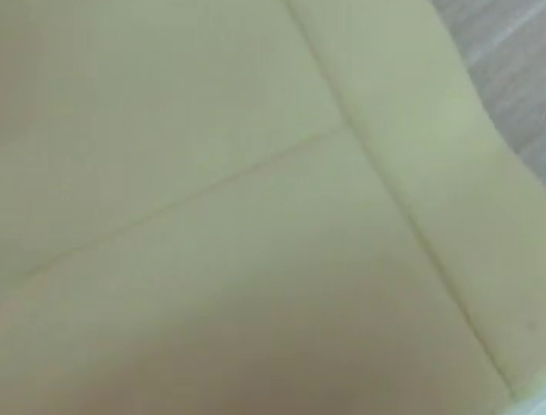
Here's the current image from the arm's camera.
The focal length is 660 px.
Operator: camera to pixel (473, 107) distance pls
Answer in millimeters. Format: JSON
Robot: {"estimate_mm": 174}
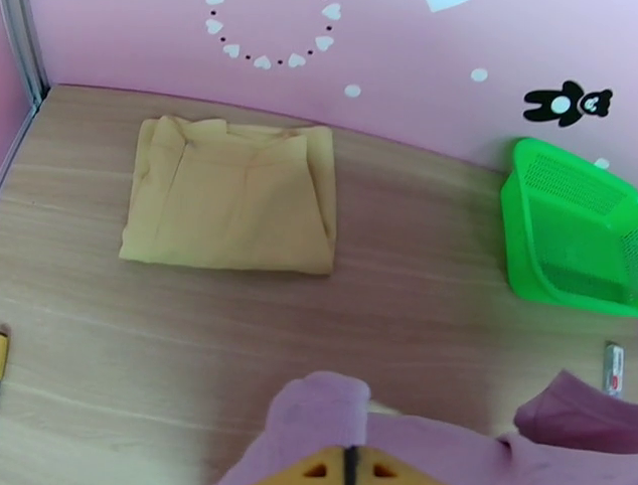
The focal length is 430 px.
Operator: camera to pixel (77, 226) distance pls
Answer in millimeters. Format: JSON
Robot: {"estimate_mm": 456}
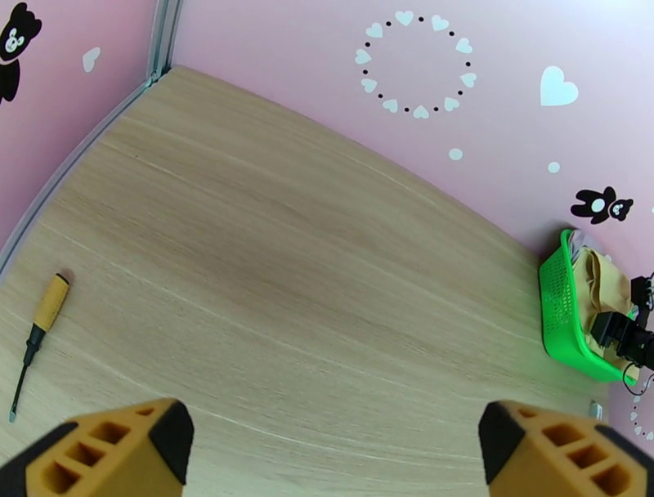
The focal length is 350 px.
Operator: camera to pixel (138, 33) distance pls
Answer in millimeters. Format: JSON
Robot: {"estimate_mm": 350}
